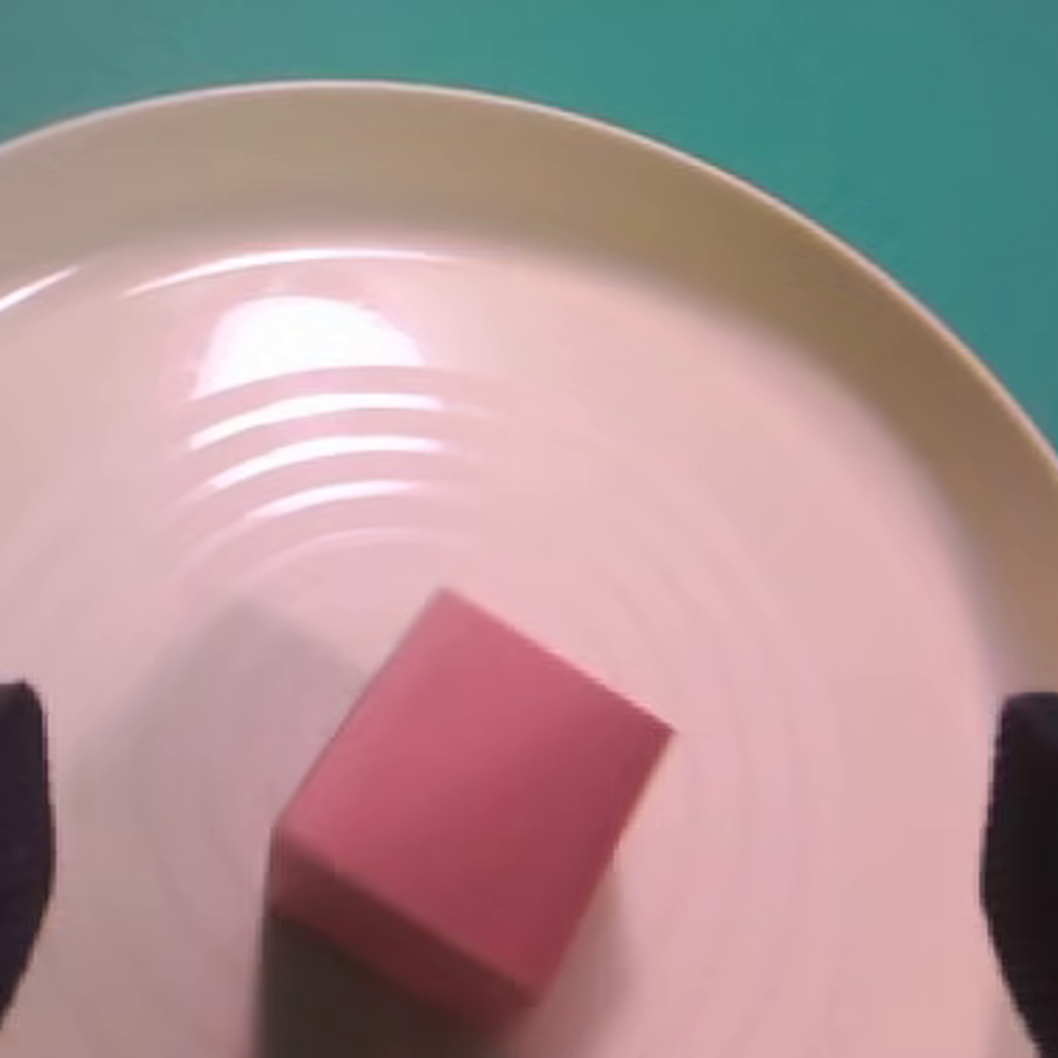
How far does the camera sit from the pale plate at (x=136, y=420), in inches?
7.2 inches.

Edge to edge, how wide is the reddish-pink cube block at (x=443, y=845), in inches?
1.1 inches.

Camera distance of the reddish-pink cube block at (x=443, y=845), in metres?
0.131 metres.

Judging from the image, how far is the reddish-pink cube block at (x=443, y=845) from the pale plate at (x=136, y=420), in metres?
0.077 metres.

